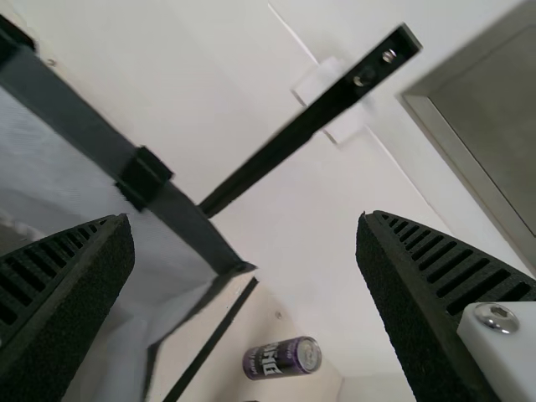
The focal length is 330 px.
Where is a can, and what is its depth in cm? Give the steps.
Pixel: (282, 358)
Edges: (278, 342), (285, 376)
Size in pixels = √((285 − 278)² + (376 − 342)²) = 35 px
Real size ≈ 5.5 cm
Depth = focal length × real size / size in pixels = 330 × 5.5 / 35 = 51.9 cm
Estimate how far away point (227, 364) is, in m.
0.597
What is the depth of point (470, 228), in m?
0.576
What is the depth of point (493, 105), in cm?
47.3
